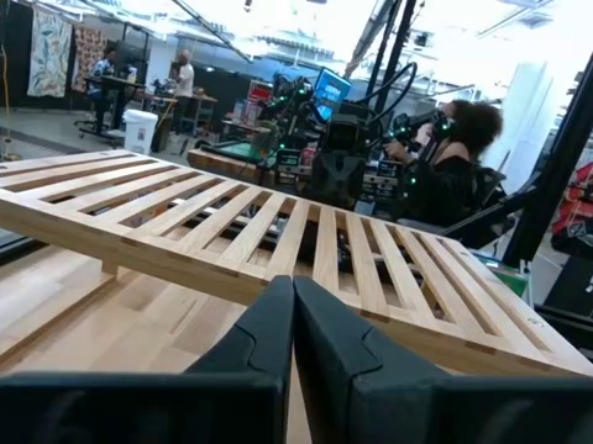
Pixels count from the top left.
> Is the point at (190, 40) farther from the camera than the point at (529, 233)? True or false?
true
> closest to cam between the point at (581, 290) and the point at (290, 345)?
the point at (290, 345)
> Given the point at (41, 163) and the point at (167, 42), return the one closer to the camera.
the point at (41, 163)
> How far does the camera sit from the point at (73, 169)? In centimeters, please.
approximately 31.0 centimeters
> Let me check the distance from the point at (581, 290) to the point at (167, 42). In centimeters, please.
approximately 486.0 centimeters
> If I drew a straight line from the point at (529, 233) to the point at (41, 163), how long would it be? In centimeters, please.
approximately 74.6 centimeters
